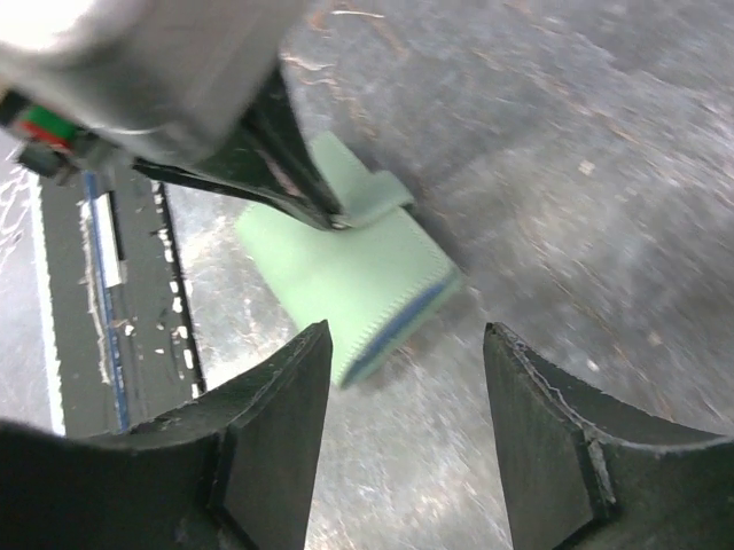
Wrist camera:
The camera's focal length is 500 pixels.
I want to know how far the surface at (541, 461) is from the camera. I need it in cm. Answer in JSON.
=> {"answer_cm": 7.9}
For this image, determine the depth of the surface at (695, 407). I need it in cm. Answer in JSON.
=> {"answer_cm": 16.2}
Tell me how far into the scene the surface at (539, 69) sits, measured from the camera. I need it in cm. Answer in JSON.
=> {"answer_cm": 21.2}
I want to know how far the surface at (514, 259) is from the camera. I need it in cm. Answer in JSON.
=> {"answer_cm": 20.4}
Camera distance of the surface at (638, 177) (cm)? Answer in JSON.
=> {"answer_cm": 18.4}
What's the distance to the surface at (469, 380) from the camera position (cm)? Answer in JSON.
=> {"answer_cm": 20.6}
Is the surface at (159, 376) at less than 70 centimetres from the camera? Answer in JSON.
=> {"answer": true}
